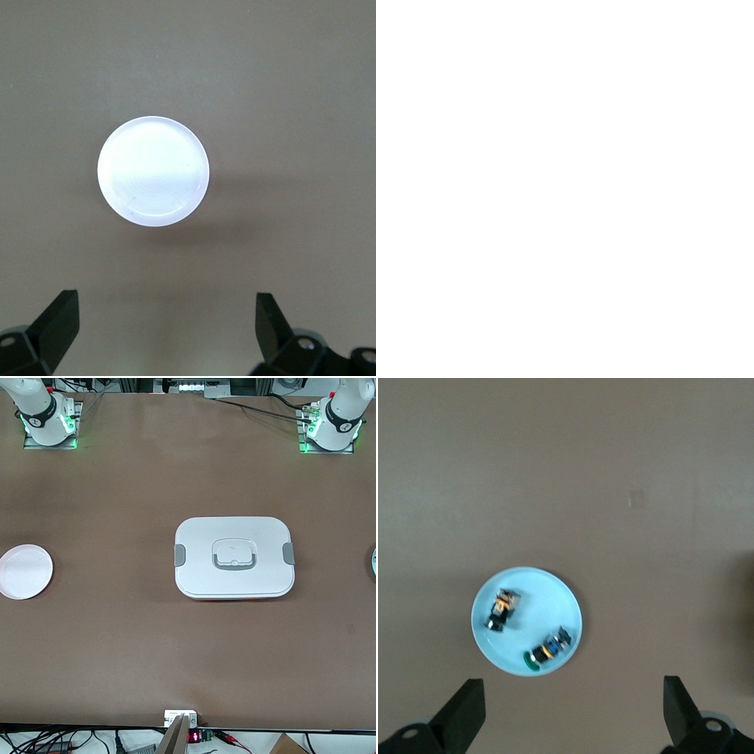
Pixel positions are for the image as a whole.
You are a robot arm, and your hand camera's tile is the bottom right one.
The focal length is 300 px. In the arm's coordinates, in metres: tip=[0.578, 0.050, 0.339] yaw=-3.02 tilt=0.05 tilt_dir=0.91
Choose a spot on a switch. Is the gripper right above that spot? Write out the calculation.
Switch: at (502, 606)
Where the gripper would land: (597, 580)
Gap right in the image ≈ -0.155 m
Gap up in the image ≈ -0.039 m
Image right, in the arm's axes = (cos(yaw), sin(yaw)) = (cos(-3.02), sin(-3.02)) = (-0.993, -0.121)
Image up, in the arm's axes = (-sin(yaw), cos(yaw)) = (0.121, -0.993)
Move = gap right * image right + gap up * image up = -0.155 * (-0.993, -0.121) + (-0.039) * (0.121, -0.993) = (0.149, 0.057) m
New position = tip + move = (0.578, 0.050) + (0.149, 0.057) = (0.727, 0.107) m
Length of the move = sqrt(0.149^2 + 0.057^2) = 0.160 m
Lined up (within 0.02 m)? 0.160 >= 0.02, so no
